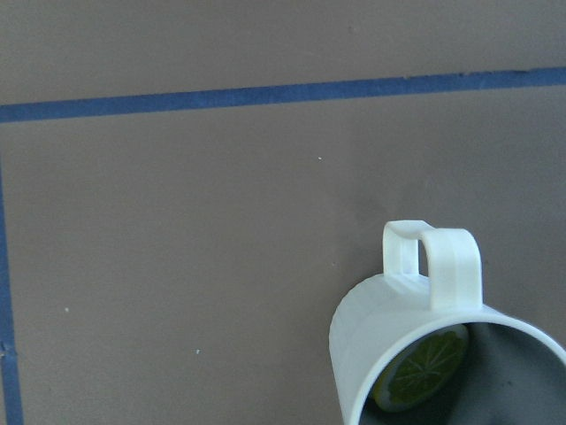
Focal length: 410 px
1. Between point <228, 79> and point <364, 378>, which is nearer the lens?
Point <364, 378>
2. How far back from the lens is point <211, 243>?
23.1 centimeters
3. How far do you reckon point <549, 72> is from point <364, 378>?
19.8 centimeters
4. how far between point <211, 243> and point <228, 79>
9.2 centimeters
